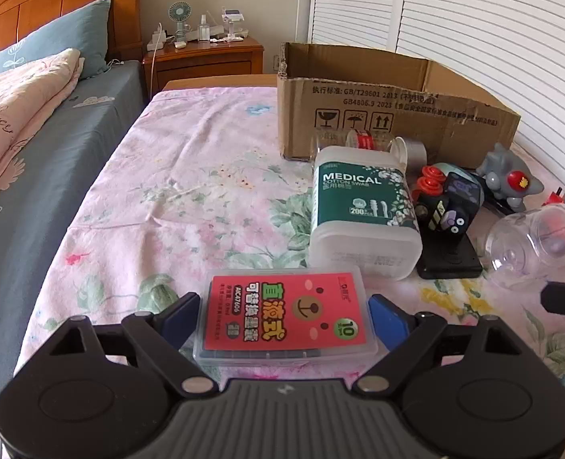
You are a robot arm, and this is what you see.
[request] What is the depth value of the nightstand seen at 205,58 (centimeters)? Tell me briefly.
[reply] The depth of the nightstand seen at 205,58 is 97.4 centimeters.
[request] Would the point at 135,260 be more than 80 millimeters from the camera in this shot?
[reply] Yes
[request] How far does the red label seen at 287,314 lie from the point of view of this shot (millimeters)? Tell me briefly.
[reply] Looking through the camera, the red label seen at 287,314 is about 140 millimeters away.
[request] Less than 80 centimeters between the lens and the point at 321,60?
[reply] Yes
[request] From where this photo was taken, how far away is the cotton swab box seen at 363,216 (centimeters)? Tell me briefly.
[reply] The range from the camera to the cotton swab box seen at 363,216 is 15.5 centimeters.
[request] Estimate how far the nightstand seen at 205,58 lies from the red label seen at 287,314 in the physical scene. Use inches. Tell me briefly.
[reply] The red label seen at 287,314 and the nightstand seen at 205,58 are 44.2 inches apart.
